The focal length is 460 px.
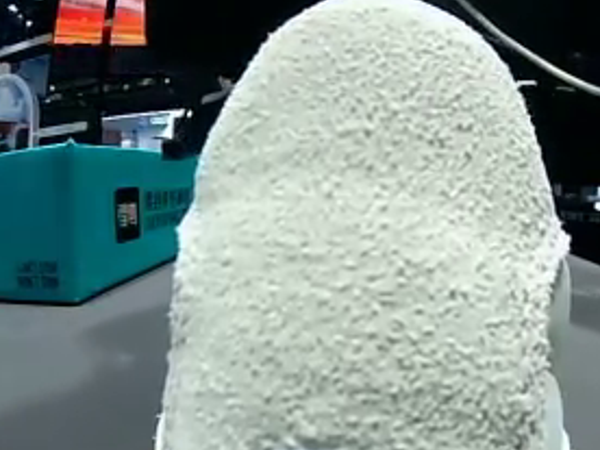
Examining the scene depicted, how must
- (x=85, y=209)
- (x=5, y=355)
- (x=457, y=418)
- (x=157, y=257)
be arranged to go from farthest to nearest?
(x=157, y=257) → (x=85, y=209) → (x=5, y=355) → (x=457, y=418)

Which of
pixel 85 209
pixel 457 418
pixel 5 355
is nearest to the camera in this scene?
pixel 457 418

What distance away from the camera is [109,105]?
16.888 ft

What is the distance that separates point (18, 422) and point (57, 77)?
609.0 centimetres

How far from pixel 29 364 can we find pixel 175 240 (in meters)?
0.35

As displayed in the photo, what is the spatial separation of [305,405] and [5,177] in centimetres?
43.2

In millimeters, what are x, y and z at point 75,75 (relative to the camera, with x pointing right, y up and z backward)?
(-2855, 1935, -5080)

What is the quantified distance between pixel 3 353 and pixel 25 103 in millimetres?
6075

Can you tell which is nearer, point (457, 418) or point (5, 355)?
point (457, 418)

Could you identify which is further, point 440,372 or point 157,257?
point 157,257

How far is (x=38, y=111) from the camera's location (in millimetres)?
5098

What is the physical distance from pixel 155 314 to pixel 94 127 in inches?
215.52

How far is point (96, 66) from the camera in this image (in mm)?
5082

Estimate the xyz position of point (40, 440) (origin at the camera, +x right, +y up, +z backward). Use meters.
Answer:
(-0.117, -0.085, -0.161)

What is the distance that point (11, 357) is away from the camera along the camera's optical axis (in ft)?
0.82

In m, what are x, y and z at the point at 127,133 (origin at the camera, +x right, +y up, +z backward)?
(-2.092, 1.133, -5.212)

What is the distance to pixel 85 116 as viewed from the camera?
16.801ft

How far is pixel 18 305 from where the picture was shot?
37.3 centimetres

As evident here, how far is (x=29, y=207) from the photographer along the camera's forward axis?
37.1cm

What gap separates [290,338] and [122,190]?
44.7cm

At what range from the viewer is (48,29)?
504.1 cm

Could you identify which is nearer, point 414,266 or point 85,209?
point 414,266

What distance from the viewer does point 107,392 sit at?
211mm
